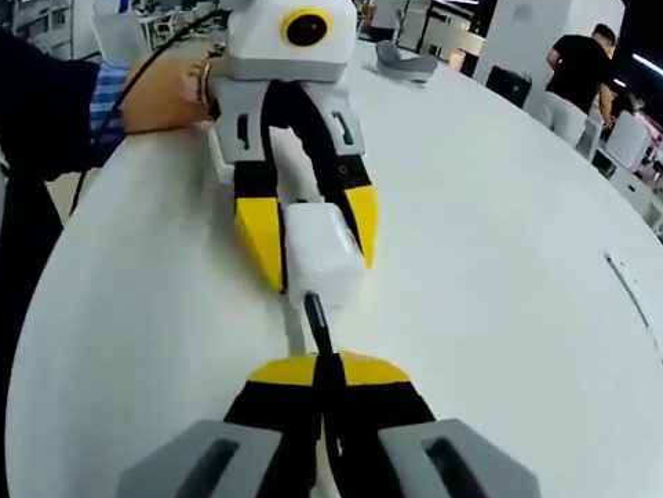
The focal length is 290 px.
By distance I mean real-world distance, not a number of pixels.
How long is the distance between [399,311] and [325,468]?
96 mm

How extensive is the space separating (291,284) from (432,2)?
7.062 m

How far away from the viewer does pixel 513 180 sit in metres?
0.343

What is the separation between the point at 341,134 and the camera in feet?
0.542

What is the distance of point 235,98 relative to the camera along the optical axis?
0.464ft

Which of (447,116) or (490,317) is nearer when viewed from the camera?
(490,317)

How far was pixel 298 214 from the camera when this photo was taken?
0.148 metres

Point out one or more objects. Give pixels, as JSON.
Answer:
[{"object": "black cable", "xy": [319, 319]}]

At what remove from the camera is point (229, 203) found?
7.83 inches

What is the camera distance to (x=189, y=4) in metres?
3.910

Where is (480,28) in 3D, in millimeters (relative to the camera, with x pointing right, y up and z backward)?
(1820, 2585, -2392)

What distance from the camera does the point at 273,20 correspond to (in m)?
0.107

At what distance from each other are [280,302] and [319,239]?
1.65 inches

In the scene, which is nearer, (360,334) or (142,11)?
(360,334)

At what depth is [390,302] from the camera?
167 mm

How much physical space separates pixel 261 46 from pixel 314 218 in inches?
3.75

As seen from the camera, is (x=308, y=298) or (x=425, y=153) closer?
(x=308, y=298)

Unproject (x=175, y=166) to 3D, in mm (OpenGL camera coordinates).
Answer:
(-135, 69, -219)
